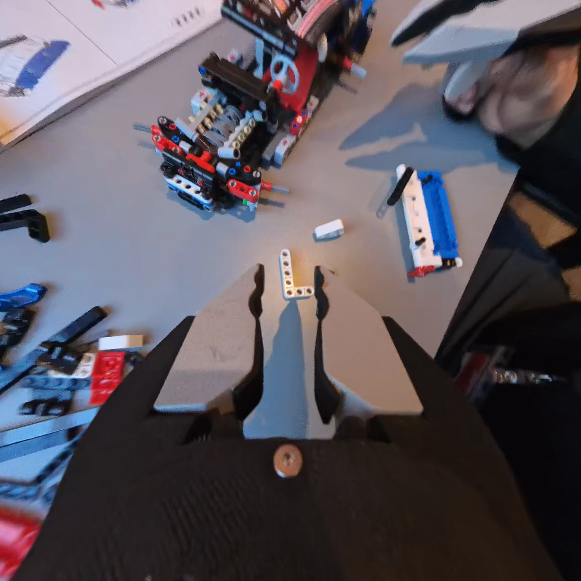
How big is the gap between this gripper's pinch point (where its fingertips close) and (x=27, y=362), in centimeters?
17.6

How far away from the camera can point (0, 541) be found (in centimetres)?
13.5

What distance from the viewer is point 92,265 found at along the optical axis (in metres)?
0.181

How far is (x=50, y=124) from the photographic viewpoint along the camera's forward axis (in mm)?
197

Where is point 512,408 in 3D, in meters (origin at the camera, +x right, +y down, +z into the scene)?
(0.198, 0.105, 0.218)

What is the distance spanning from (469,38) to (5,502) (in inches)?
15.56

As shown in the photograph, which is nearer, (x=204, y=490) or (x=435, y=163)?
(x=204, y=490)

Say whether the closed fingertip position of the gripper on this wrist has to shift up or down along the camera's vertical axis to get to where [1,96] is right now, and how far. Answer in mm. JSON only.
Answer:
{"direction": "up", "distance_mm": 137}

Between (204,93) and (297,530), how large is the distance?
10.81 inches

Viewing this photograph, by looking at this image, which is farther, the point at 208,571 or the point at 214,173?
the point at 214,173

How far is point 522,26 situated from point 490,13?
2.0 cm

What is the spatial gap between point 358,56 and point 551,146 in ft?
0.708

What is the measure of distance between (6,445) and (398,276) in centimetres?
29.6

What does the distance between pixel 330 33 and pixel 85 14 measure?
222 millimetres

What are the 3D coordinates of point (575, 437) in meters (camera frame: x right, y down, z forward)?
(0.205, 0.106, 0.176)

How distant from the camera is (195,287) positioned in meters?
0.189

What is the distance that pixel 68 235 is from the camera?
0.182 m

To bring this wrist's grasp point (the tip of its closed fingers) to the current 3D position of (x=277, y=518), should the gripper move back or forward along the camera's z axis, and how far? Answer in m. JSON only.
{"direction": "back", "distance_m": 0.110}

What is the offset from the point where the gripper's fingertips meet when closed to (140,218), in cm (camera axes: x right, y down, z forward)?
(-11.9, -4.2, 4.1)

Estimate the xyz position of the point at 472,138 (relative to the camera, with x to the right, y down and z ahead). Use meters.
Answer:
(0.198, -0.165, 0.265)

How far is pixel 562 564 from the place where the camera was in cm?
15.0

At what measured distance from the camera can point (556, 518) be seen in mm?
162

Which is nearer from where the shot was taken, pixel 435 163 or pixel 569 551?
pixel 569 551

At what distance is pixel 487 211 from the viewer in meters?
0.248

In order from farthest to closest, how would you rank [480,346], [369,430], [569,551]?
[480,346] > [569,551] > [369,430]

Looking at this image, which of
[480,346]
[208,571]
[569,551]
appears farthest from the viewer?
[480,346]

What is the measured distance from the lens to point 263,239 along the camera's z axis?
206 millimetres
